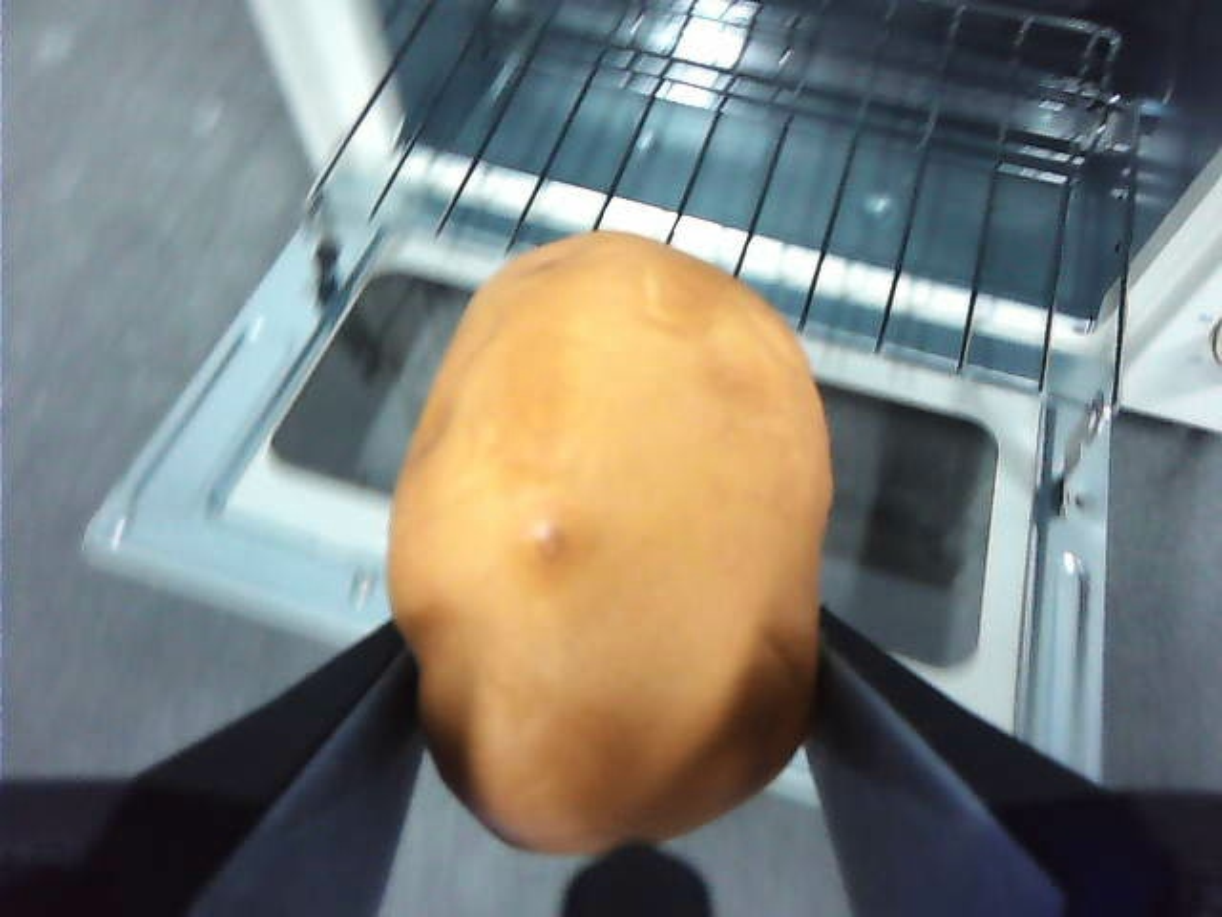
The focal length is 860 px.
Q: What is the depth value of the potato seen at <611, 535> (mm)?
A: Approximately 91 millimetres
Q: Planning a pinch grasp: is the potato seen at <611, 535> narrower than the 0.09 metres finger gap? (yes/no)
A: Yes
